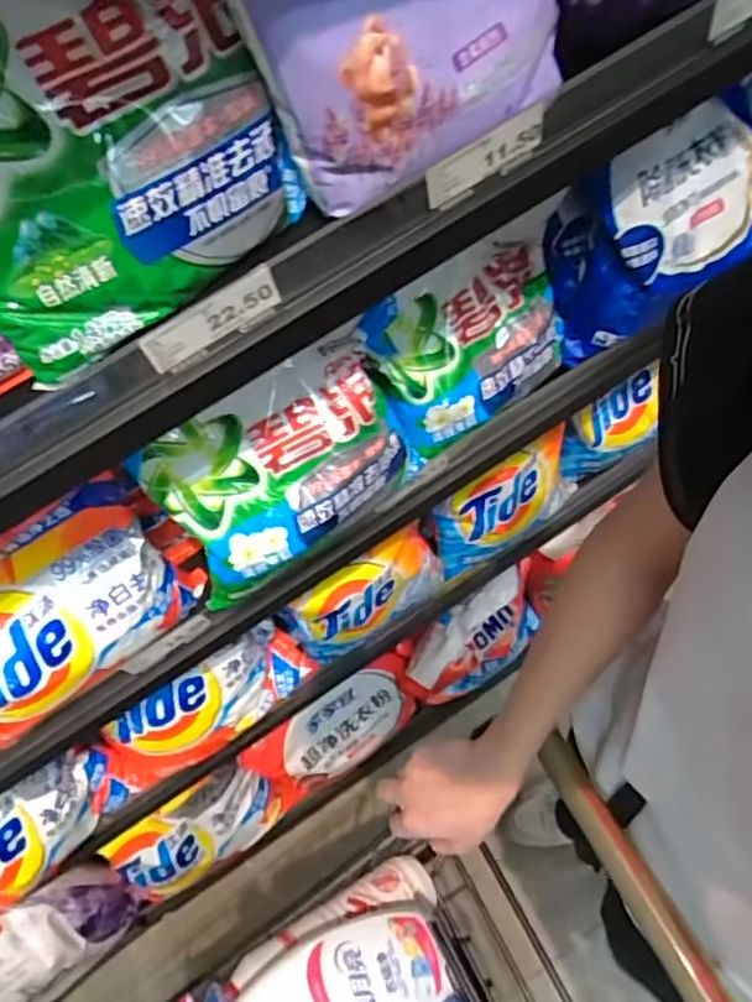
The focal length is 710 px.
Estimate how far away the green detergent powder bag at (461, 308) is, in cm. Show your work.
Endpoints: (358, 325), (563, 198)
Physical size: about 23.1 cm
Size in the image = sqrt((563 - 358)^2 + (325 - 198)^2) = 241 px
Distance = focal length * physical size / size in the image = 710 * 23.1 / 241 = 68.1 cm
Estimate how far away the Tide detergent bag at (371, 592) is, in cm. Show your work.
Endpoints: (297, 642), (433, 552)
Physical size: about 21.3 cm
Size in the image = sqrt((433 - 297)^2 + (642 - 552)^2) = 163 px
Distance = focal length * physical size / size in the image = 710 * 21.3 / 163 = 92.8 cm
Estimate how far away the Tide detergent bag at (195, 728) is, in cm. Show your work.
Endpoints: (103, 795), (313, 660)
Physical size: about 31.9 cm
Size in the image = sqrt((313 - 103)^2 + (795 - 660)^2) = 250 px
Distance = focal length * physical size / size in the image = 710 * 31.9 / 250 = 90.6 cm
